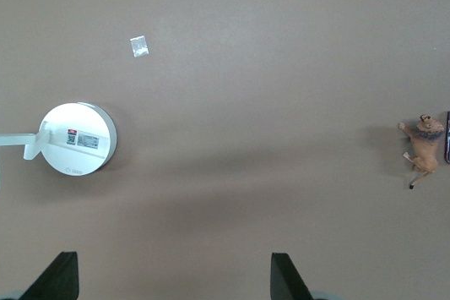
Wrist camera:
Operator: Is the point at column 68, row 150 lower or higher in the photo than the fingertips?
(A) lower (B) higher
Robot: B
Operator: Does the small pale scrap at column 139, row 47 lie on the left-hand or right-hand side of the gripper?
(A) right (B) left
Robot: B
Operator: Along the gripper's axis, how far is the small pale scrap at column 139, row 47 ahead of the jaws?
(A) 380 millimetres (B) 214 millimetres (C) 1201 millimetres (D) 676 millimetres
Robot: A
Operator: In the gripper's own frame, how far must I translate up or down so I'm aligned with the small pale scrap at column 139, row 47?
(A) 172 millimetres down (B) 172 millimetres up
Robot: B
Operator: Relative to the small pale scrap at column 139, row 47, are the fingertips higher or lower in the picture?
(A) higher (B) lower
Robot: B
